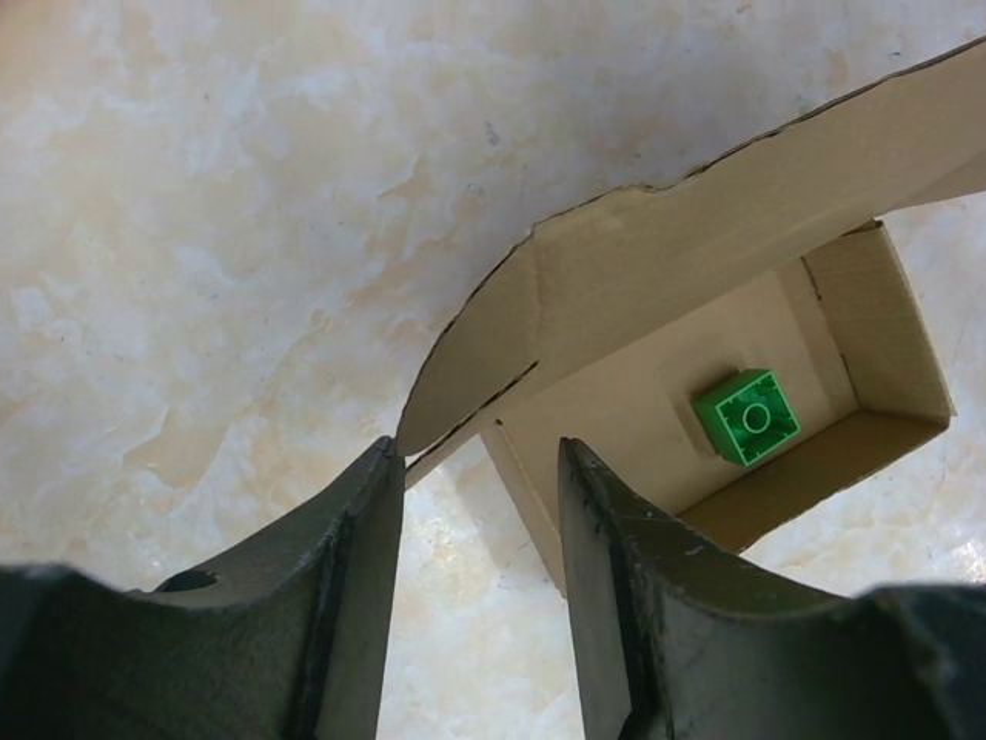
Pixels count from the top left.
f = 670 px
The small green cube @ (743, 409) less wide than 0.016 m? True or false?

false

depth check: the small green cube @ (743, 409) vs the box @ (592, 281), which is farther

small green cube

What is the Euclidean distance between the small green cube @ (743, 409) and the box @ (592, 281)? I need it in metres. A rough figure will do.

0.19

